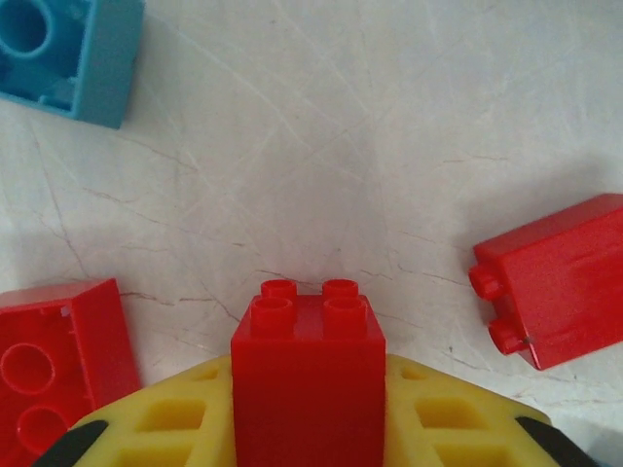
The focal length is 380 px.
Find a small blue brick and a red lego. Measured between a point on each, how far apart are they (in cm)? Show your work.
Small blue brick: at (68, 51), depth ≈ 8.2 cm
Red lego: at (550, 274), depth ≈ 8.9 cm
Difference across the image ≈ 12.0 cm
Depth difference = 8.9 - 8.2 = 0.7 cm
Total distance = √(difference across the image² + depth difference²) = √(12.0² + 0.7²) = 12.0 cm
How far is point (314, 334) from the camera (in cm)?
7.5
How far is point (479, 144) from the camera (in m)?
0.10
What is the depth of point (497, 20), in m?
0.10
